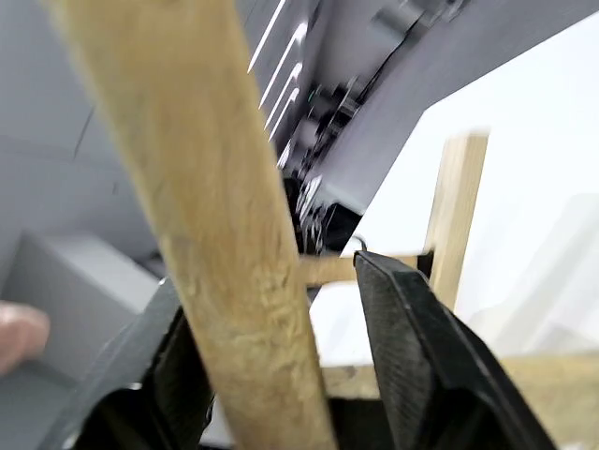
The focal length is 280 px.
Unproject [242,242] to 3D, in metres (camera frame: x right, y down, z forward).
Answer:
(-0.011, 0.000, 0.057)

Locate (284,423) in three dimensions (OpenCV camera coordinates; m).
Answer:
(-0.003, 0.041, 0.064)

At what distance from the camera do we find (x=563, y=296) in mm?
195

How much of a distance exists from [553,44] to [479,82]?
0.153m

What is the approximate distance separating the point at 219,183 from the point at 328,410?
56 mm

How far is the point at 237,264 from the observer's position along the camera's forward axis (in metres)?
0.057

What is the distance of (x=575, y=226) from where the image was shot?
21.6cm

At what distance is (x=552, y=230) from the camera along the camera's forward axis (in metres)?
0.235

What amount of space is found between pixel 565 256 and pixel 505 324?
0.067 metres

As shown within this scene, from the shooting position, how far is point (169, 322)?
5.8 centimetres

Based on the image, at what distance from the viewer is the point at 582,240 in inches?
7.97

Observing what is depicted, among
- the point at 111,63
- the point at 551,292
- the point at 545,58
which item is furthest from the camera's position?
the point at 545,58

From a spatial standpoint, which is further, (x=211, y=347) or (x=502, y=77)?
(x=502, y=77)

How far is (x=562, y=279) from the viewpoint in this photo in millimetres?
203

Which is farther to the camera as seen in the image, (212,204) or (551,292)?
(551,292)

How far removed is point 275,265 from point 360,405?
43 mm

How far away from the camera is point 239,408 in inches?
2.45

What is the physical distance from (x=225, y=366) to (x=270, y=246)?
1.08 inches

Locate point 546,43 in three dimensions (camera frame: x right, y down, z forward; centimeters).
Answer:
(33.8, -27.0, 37.8)

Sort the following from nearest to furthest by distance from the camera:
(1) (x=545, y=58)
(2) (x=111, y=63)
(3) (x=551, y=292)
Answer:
(2) (x=111, y=63) → (3) (x=551, y=292) → (1) (x=545, y=58)

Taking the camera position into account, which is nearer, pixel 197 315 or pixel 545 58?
pixel 197 315

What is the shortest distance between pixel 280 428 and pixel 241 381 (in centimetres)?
1.5

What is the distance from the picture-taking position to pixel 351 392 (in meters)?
0.073
